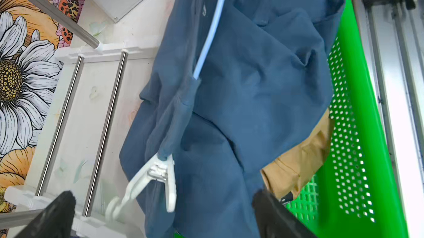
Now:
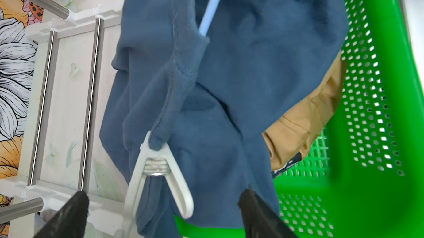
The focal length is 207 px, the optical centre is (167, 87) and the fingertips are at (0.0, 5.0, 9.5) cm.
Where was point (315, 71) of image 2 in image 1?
[306, 125]
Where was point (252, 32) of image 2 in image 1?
[257, 87]
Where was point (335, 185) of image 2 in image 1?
[323, 228]
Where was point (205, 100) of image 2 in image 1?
[216, 137]
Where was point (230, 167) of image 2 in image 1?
[232, 194]
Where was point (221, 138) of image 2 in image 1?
[227, 170]
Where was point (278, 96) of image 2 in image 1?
[274, 141]
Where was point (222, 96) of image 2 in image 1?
[230, 135]
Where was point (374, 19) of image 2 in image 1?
[353, 90]
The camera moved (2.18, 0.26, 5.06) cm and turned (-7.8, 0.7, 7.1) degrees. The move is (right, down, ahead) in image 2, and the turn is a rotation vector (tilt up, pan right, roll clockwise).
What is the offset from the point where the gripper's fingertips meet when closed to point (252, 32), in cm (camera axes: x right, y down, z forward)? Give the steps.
Match in image 1: (257, 87)
Lens distortion: small, but non-square pixels can throw off triangulation
Depth by eye ≈ 20.9 cm
Right of the camera ≈ 8.7 cm
Down from the camera ≈ -5.1 cm
Offset = (right, down, depth) - fingertips = (8.7, -5.1, 20.9) - (0.0, 5.0, 9.5) = (8.7, -10.1, 11.4) cm
Is that point where the fingertips would close? no
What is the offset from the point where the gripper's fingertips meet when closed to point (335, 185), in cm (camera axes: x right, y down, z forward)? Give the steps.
Match in image 1: (323, 228)
Lens distortion: small
Without the rotation = (323, 228) rotated by (7.8, -0.7, -7.1) degrees = (321, 171)
Shift in x = 321 - 335 = -14 px
Pixels from centre = 321 - 167 = 154 px
Depth = (focal length × move right - pixels from centre × move ahead) / shift = (207 × 2.18 - 154 × 5.06) / (-14) = (451.26 - 779.24) / (-14) = -327.98 / (-14) = 23.4 cm
Right of the camera ≈ 19.1 cm
Down from the camera ≈ 10.5 cm
Offset = (right, down, depth) - fingertips = (19.1, 10.5, 23.4) - (0.0, 5.0, 9.5) = (19.1, 5.5, 13.9) cm
Is that point where the fingertips would close? no
